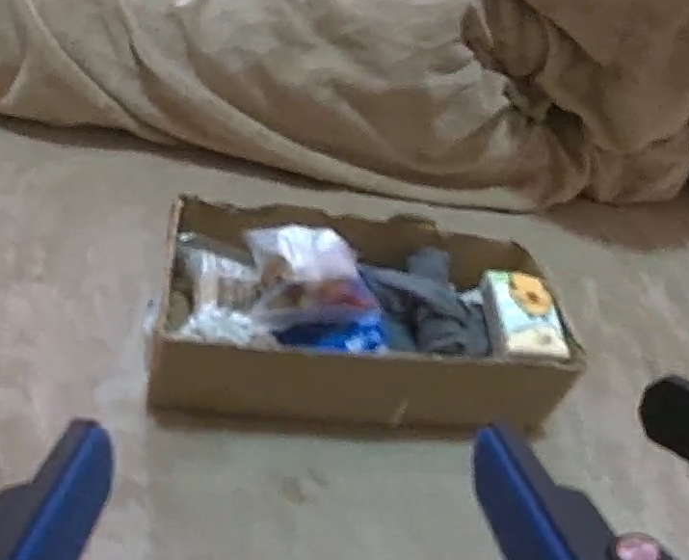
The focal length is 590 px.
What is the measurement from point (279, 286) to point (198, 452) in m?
0.10

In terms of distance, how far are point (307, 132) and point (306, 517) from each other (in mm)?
344

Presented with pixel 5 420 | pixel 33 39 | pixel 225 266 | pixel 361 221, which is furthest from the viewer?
pixel 33 39

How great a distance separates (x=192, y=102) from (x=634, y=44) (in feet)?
1.35

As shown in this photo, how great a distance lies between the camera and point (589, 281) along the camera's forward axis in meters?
0.54

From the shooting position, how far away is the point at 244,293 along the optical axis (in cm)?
34.8

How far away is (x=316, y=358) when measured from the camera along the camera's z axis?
11.56 inches

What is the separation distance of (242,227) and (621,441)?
12.22 inches

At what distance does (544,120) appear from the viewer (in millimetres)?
628

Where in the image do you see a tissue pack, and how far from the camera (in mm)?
(528, 314), 361 mm

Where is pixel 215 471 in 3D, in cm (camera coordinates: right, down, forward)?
(-6.8, 10.3, 30.0)

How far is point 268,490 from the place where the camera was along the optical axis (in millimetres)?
301

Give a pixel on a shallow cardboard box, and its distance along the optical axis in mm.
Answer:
[358,391], 320 mm

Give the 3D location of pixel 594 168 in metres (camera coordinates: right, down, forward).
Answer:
(0.292, -0.129, 0.639)

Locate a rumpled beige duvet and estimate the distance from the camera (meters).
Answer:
(274, 34), 0.492 meters

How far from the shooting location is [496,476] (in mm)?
107

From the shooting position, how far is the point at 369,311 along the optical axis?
343mm

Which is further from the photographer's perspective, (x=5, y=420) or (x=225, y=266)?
(x=225, y=266)

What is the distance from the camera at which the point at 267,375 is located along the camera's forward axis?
0.30 metres

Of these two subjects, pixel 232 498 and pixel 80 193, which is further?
pixel 80 193
